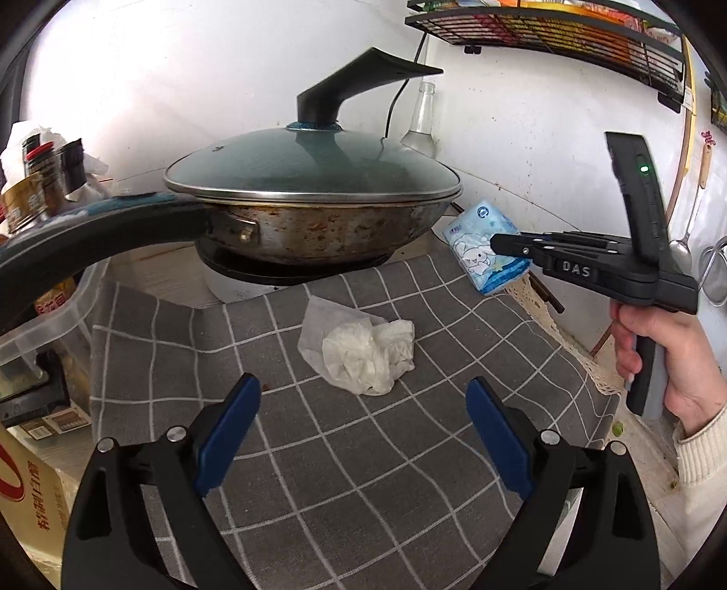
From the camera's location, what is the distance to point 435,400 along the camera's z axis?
0.17m

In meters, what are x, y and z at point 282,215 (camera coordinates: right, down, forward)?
(-0.046, -0.051, 0.158)

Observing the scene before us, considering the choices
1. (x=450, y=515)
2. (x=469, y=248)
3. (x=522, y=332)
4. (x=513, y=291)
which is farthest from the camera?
(x=513, y=291)

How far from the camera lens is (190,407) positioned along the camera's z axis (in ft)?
0.43

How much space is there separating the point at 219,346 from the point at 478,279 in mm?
213

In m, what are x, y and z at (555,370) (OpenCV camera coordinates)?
(0.157, 0.056, 0.179)

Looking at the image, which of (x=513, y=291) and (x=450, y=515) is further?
(x=513, y=291)

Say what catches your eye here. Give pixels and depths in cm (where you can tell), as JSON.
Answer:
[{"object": "crumpled white tissue", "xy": [358, 351], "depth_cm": 18.0}, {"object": "blue tissue packet", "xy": [481, 247], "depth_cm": 22.5}, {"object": "grey checked cloth", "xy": [317, 476], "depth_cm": 12.4}, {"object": "wire shelf", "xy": [545, 27]}, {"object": "lidded frying pan", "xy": [314, 181], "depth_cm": 15.9}]

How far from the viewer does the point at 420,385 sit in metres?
0.18

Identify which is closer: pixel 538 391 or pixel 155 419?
pixel 155 419

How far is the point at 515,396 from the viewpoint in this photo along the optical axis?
6.64 inches

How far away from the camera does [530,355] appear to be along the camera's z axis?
0.19m

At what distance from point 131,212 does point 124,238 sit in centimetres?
1.2

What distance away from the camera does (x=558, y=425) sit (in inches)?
5.56

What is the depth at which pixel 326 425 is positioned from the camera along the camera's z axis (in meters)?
0.15

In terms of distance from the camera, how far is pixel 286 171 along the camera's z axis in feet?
0.54

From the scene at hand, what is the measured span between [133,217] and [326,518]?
0.16 m

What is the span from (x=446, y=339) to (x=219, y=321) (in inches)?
7.00
